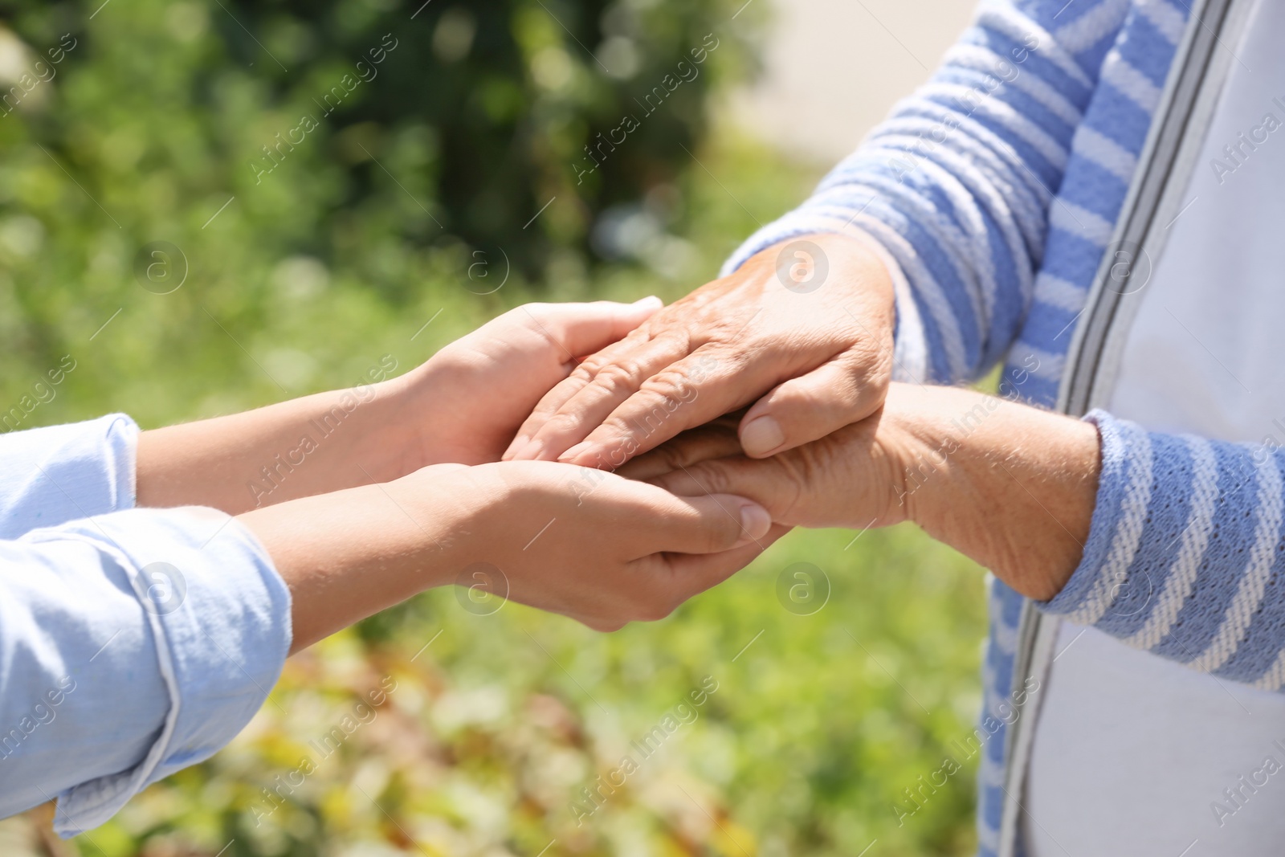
Tell me which of the shirt cuff located at (189,638) and the point at (876,461) is more distant from the lens. -> point at (876,461)
The point at (1271,2): less than 30 centimeters from camera? Reply YES or NO. -> NO.
need distance the point at (420,522) to the shirt cuff located at (189,638)
Give it in cm. Just the number. -> 11.4
Depth to the point at (420,522), please. Give it in cm. Just the number. -> 60.8
Give an estimate of the distance between the point at (876,461) and the point at (1271,2). Give it in cm. Just the number. -> 25.6
Estimate depth: the point at (1220,182). Give it in cm. Just the number. -> 65.3
